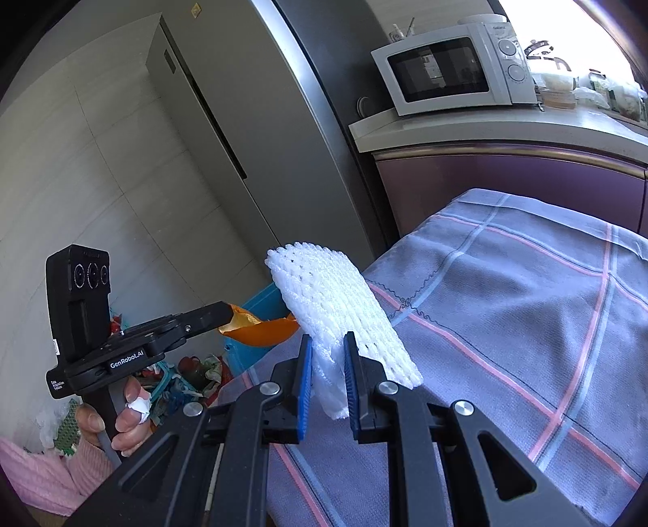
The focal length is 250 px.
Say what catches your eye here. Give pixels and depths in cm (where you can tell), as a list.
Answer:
- fridge [243, 122]: 67.9 cm
- peel [259, 328]: 19.0 cm
- white foam fruit net [336, 308]

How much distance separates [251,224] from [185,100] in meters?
0.73

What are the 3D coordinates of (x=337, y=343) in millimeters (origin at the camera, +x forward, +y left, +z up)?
(112, -5, -29)

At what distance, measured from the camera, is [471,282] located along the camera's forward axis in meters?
0.21

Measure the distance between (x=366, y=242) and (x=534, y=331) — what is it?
2.043 feet

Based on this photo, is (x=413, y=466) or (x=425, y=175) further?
(x=425, y=175)

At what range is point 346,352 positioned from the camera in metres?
0.10

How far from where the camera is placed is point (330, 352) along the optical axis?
0.366ft

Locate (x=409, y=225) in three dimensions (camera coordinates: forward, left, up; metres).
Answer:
(0.706, -0.251, 0.165)

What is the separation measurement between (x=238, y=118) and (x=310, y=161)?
13.17 inches

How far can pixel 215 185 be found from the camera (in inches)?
45.83

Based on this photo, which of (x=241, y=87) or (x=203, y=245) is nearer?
(x=241, y=87)

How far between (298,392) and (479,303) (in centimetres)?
18.2

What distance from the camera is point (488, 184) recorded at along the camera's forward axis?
17.55 inches

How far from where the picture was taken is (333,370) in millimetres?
113

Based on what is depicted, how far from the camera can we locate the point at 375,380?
85 millimetres

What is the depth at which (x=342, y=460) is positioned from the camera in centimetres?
14.3
